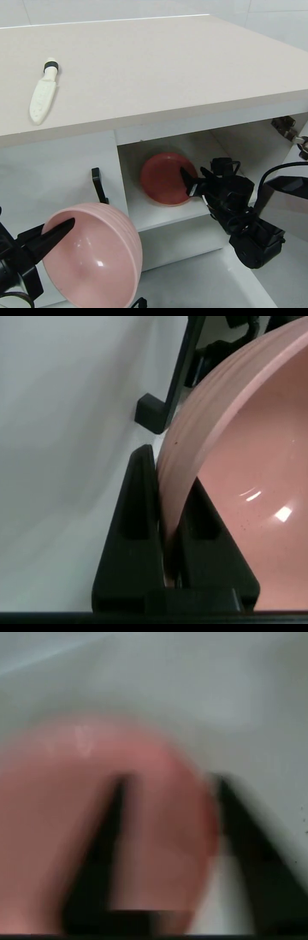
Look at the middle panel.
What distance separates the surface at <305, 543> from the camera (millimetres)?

The surface at <305, 543> sits about 171 mm away.

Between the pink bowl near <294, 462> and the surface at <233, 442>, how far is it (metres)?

Just about 0.05 m.

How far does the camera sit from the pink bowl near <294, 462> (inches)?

7 in from the camera.

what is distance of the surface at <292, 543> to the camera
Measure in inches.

The surface at <292, 543> sits about 7 in away.

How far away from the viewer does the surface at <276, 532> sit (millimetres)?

The surface at <276, 532> sits about 172 mm away.

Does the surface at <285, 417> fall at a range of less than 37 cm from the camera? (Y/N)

Y

